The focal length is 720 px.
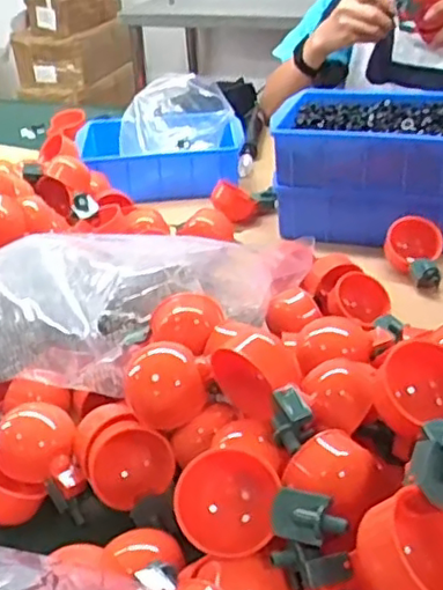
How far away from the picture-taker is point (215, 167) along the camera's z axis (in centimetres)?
107.1

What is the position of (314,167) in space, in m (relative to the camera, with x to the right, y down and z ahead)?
(0.113, -0.156, 0.893)

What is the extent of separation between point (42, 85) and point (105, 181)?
1664 millimetres

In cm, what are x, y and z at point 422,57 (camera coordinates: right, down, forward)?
(34.9, -41.2, 128.3)

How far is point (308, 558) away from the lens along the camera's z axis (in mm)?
410

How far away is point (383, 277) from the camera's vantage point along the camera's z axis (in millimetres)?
882

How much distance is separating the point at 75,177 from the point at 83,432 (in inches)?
19.36

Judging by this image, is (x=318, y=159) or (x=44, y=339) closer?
(x=44, y=339)

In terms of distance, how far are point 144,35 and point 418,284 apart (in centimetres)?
181.9

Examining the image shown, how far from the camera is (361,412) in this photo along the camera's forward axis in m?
0.48

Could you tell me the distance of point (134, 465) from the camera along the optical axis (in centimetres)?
55.3

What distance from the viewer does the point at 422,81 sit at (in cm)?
127.6

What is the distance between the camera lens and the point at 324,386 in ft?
1.68

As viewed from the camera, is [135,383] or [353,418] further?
[135,383]

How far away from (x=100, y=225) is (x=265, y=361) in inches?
18.78

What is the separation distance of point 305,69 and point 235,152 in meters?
0.23

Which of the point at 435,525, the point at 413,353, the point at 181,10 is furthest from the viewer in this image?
the point at 181,10

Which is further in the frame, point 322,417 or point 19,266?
point 19,266

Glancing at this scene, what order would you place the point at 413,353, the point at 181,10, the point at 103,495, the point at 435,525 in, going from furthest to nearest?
1. the point at 181,10
2. the point at 103,495
3. the point at 413,353
4. the point at 435,525

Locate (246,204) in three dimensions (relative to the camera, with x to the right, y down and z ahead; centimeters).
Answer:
(3.5, -12.4, 99.9)

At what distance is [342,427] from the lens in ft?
1.58

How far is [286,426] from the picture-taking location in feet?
1.51
